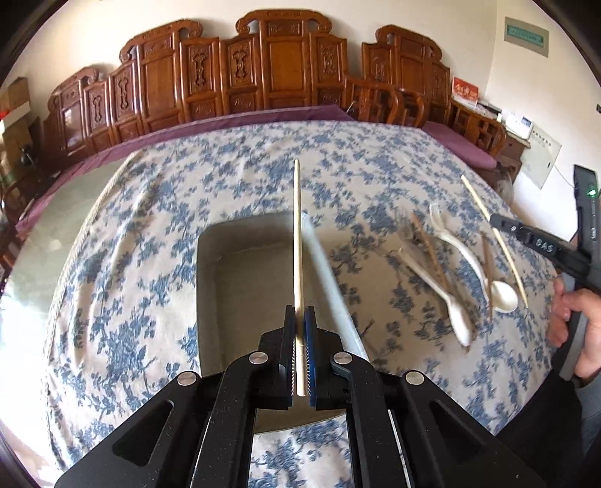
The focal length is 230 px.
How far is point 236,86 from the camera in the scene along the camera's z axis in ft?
3.14

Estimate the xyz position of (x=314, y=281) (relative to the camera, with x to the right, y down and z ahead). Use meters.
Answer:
(0.016, 0.029, 0.258)

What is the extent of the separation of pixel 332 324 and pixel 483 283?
23.5cm

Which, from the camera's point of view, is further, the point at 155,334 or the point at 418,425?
the point at 155,334

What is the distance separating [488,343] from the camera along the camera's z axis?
0.20 m

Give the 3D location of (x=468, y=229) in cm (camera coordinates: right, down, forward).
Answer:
(30.3, -4.7, 33.4)

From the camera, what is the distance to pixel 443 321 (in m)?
0.23

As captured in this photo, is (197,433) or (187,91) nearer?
(197,433)

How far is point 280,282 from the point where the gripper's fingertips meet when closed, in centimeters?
12.8

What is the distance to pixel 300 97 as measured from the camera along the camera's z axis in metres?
1.06

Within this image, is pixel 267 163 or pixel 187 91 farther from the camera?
pixel 187 91

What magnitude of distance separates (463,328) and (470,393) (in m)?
0.08

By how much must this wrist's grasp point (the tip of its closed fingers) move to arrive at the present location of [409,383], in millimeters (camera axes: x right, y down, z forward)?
(37, 8, -68)

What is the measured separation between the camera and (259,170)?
1.363 feet

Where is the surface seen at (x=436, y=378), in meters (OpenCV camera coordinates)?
(0.142, 0.129, 0.185)

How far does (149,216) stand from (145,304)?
0.18 meters

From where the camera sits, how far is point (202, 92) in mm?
933

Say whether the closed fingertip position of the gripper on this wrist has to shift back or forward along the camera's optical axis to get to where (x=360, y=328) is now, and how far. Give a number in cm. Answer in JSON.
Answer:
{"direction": "forward", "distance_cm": 9.6}

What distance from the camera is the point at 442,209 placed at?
0.36 meters

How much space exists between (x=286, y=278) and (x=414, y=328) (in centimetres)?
15.5

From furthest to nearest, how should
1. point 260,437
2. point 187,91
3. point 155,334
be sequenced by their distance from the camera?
point 187,91 > point 155,334 > point 260,437

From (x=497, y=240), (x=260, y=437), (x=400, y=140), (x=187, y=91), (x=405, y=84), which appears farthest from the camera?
(x=405, y=84)

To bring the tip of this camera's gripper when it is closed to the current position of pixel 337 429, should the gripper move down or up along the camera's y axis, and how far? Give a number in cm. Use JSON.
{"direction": "down", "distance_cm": 11.9}

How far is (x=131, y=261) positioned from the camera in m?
0.27

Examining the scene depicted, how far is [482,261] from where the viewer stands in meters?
0.29

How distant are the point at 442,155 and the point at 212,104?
3.707 ft

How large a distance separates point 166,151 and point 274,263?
497 millimetres
